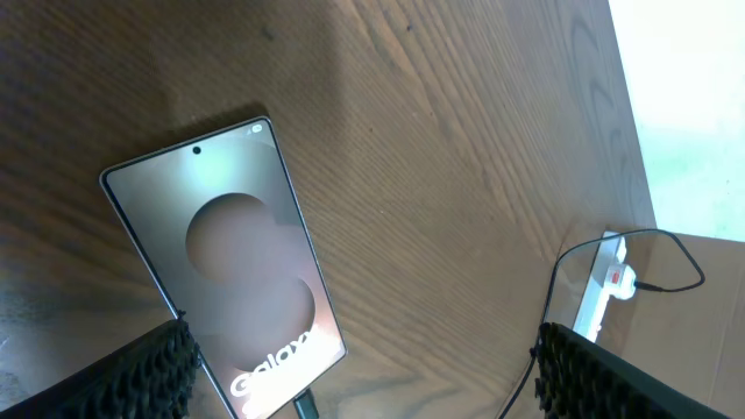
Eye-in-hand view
Give the lateral move that would center the gripper on the phone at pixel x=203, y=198. Answer in a sentence. -> To line the gripper up with the phone, it needs to move 7.7 centimeters left.
What's the along-axis gap between the gripper tips and the phone? Answer in a sentence. -> The approach-axis offset between the TCP and the phone is 8.5 centimeters.
